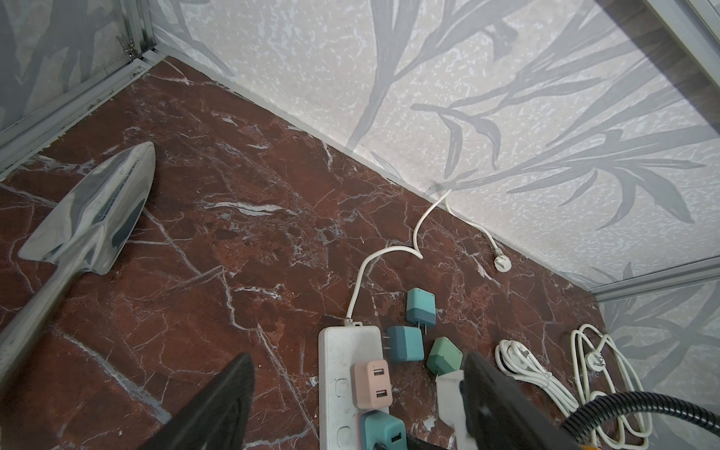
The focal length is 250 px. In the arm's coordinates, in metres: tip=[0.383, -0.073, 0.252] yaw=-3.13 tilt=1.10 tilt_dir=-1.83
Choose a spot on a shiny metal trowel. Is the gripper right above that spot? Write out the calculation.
Shiny metal trowel: pixel (78, 239)
Where the gripper would land: (255, 385)
Gap right in the picture ≈ -0.195 m
Gap up in the picture ≈ 0.115 m
Picture right, in the arm's axes = (cos(yaw), sin(yaw)) = (cos(-3.13), sin(-3.13)) = (-1.000, -0.012)
Picture up, in the arm's axes = (-sin(yaw), cos(yaw)) = (0.012, -1.000)
Move = gap right × picture right + gap up × picture up = -0.195 × (-1.000, -0.012) + 0.115 × (0.012, -1.000) = (0.196, -0.113) m
Target = tip + move = (0.383, -0.073) + (0.196, -0.113) = (0.579, -0.186) m
Length of the move = √(0.196² + (-0.113)²) = 0.226 m
Lined up (within 0.02 m)? 0.226 ≥ 0.02, so no
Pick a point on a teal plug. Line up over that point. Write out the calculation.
Teal plug: pixel (381, 427)
Where the gripper would land: (255, 385)
Gap right in the picture ≈ 0.107 m
Gap up in the picture ≈ -0.032 m
Picture right, in the arm's axes = (cos(yaw), sin(yaw)) = (cos(-3.13), sin(-3.13)) = (-1.000, -0.012)
Picture up, in the arm's axes = (-sin(yaw), cos(yaw)) = (0.012, -1.000)
Move = gap right × picture right + gap up × picture up = 0.107 × (-1.000, -0.012) + (-0.032) × (0.012, -1.000) = (-0.107, 0.031) m
Target = tip + move = (0.383, -0.073) + (-0.107, 0.031) = (0.276, -0.042) m
Length of the move = √((-0.107)² + 0.031²) = 0.111 m
Lined up to begin with (within 0.02 m)? 0.111 ≥ 0.02, so no
